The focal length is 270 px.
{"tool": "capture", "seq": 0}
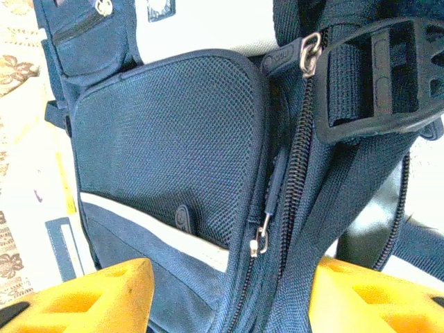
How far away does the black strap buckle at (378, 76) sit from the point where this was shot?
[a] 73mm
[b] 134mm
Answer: a
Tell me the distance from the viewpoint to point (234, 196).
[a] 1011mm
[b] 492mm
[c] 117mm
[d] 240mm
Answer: c
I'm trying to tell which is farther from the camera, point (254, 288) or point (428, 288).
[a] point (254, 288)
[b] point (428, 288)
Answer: a
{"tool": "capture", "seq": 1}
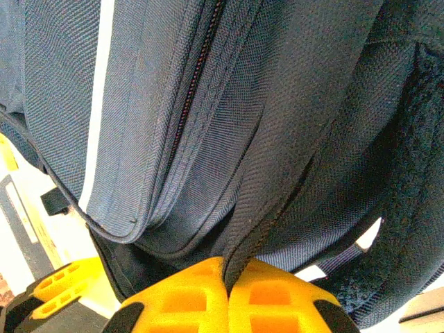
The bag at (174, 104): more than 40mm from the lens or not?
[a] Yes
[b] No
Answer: a
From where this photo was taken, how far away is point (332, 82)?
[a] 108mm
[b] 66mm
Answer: b
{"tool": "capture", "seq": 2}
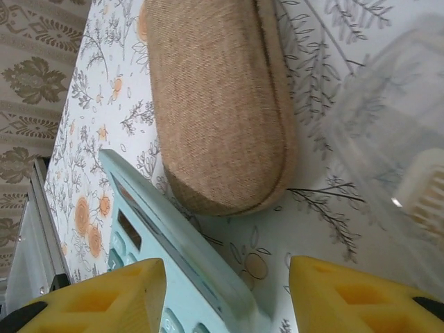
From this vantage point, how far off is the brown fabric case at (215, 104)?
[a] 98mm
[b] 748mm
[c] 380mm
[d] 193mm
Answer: a
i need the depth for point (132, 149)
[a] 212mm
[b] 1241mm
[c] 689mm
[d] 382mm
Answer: a
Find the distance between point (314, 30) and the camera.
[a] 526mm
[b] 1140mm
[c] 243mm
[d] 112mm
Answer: d
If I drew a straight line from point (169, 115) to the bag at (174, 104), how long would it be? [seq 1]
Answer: 5mm
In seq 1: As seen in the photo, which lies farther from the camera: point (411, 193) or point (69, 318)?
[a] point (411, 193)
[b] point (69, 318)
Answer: b
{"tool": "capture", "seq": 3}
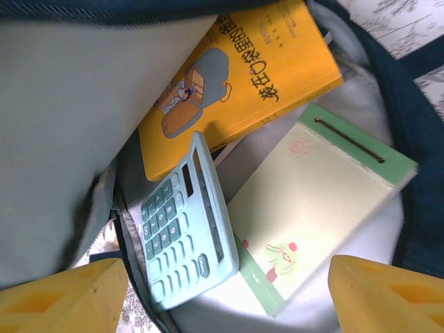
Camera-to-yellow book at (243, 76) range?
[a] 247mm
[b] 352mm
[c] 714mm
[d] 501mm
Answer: a
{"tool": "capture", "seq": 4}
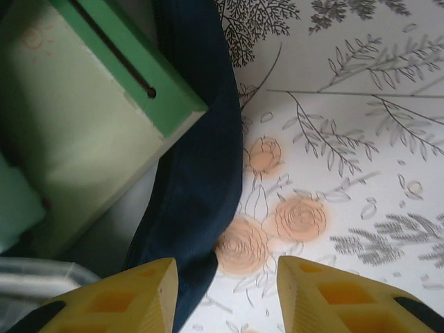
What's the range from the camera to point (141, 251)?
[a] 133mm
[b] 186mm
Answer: a
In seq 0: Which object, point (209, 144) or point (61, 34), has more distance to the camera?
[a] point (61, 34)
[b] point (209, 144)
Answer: a
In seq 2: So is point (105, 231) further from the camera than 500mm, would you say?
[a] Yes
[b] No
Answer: b
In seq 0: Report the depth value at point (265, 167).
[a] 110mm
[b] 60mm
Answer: a
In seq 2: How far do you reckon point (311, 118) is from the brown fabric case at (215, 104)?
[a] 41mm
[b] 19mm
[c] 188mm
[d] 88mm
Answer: a
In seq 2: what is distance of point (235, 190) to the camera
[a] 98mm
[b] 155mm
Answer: a
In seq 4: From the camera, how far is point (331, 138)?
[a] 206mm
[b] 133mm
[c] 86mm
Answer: b
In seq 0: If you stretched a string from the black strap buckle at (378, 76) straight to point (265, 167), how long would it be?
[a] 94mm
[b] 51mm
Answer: b
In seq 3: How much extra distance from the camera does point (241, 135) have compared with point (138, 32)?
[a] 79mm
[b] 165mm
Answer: a
